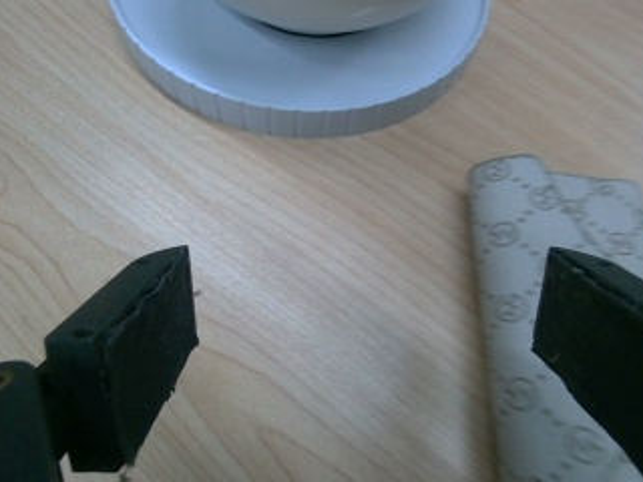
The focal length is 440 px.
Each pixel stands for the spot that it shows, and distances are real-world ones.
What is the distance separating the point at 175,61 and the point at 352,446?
147 mm

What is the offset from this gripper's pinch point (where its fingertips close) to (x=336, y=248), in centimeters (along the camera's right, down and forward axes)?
(-0.5, -0.6, 4.1)

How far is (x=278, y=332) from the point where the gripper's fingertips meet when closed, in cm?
4.2

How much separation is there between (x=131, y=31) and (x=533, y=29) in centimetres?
18.2

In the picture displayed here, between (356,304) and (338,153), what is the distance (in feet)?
0.198

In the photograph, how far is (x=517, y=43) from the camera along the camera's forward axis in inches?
8.01

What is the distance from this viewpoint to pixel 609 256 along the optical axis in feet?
0.457

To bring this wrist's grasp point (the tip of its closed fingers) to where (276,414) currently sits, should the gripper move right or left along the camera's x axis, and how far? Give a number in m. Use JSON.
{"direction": "left", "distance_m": 0.024}

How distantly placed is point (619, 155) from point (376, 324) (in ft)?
0.427

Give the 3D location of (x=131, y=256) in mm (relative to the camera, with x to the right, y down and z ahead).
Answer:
(-63, 5, 146)

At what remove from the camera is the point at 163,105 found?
0.565 feet

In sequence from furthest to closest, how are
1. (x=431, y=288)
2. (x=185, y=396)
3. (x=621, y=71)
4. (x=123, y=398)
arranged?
1. (x=621, y=71)
2. (x=431, y=288)
3. (x=185, y=396)
4. (x=123, y=398)

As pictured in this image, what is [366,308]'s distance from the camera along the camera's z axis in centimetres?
14.5

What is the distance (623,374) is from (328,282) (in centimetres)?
9.1

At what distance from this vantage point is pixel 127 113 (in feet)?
0.556

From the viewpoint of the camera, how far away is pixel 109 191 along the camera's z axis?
0.155 metres

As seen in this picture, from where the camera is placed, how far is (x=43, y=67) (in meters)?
0.176

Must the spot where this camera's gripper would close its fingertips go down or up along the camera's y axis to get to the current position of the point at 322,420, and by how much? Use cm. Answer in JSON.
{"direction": "down", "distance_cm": 4.5}

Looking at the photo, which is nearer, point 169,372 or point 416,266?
point 169,372

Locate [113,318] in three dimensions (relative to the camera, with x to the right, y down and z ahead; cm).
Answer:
(-3.1, 1.2, 6.6)

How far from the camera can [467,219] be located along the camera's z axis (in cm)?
16.2

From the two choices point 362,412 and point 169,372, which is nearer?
point 169,372

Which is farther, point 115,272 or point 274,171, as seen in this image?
point 274,171

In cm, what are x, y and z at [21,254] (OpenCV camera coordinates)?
(-9.9, 0.4, 14.4)

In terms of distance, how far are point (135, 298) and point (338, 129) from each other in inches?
4.57

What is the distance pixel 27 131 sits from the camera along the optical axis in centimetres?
16.2

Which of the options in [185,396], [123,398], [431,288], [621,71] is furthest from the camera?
[621,71]
